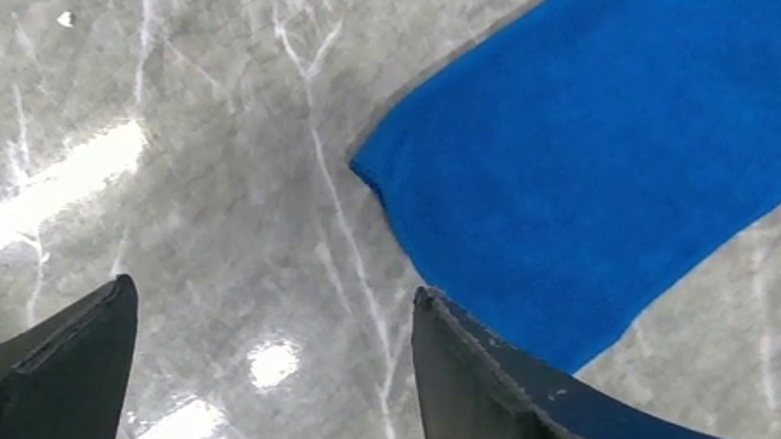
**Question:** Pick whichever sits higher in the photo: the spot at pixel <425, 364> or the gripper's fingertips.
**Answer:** the gripper's fingertips

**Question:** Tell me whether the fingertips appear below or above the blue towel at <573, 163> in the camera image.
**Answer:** below

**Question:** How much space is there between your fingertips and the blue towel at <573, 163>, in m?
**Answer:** 0.216m

